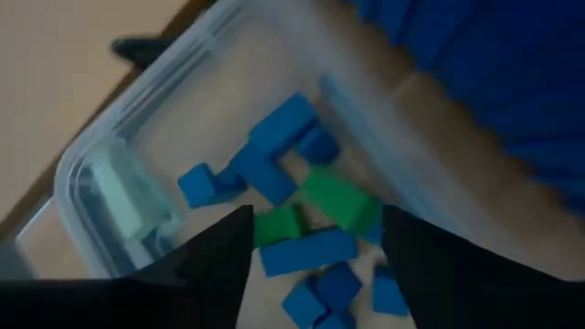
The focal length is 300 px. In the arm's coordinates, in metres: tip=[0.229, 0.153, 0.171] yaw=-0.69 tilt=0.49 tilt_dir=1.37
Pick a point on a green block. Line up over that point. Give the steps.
Green block: pixel (345, 204)
Spot straight below the gripper: (348, 203)
Gap right in the image ≈ -0.003 m
Gap up in the image ≈ -0.001 m
Image right, in the arm's axes = (cos(yaw), sin(yaw)) = (cos(-0.69), sin(-0.69)) = (0.771, -0.637)
Image up, in the arm's axes = (-sin(yaw), cos(yaw)) = (0.637, 0.771)
Move = gap right × image right + gap up × image up = -0.003 × (0.771, -0.637) + (-0.001) × (0.637, 0.771) = (-0.003, 0.001) m
Target = tip + move = (0.229, 0.153) + (-0.003, 0.001) = (0.226, 0.154) m
Distance to move = √((-0.003)² + 0.001²) = 0.003 m
Lined up already (within 0.02 m)? 0.003 < 0.02, so yes
